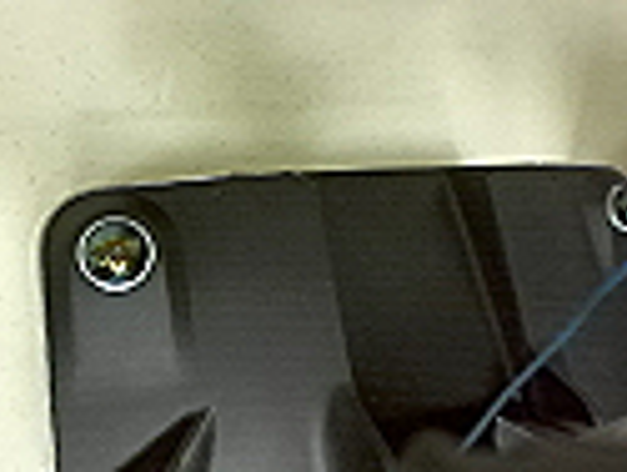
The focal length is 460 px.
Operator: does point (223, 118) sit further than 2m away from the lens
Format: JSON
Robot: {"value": false}
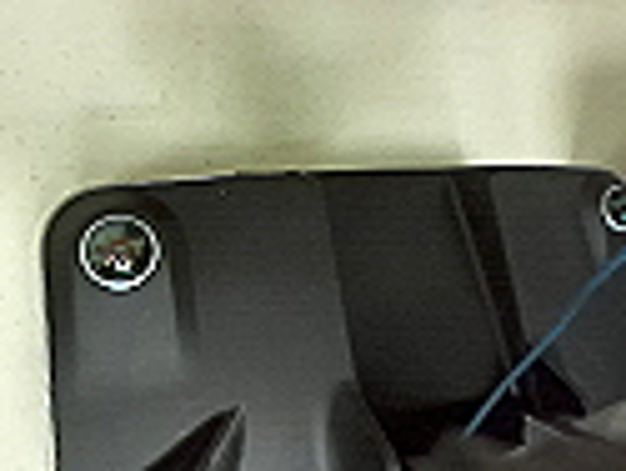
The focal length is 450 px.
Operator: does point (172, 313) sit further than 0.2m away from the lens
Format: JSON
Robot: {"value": true}
